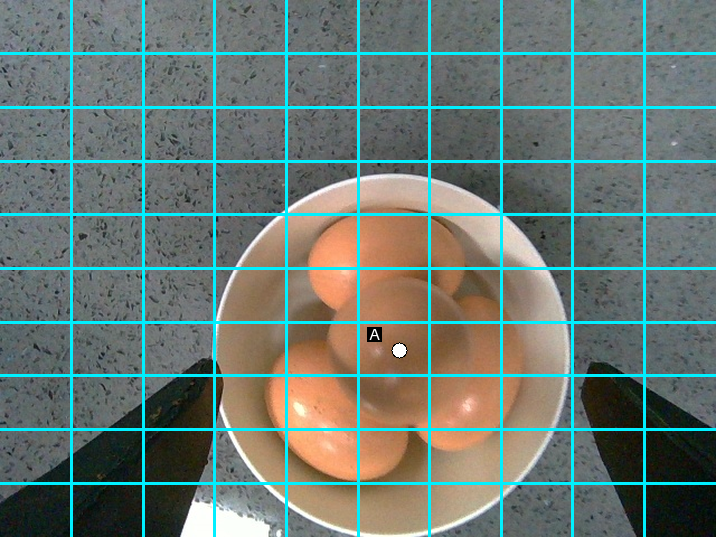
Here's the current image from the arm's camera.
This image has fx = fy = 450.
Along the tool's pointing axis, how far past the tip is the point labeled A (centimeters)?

1.9

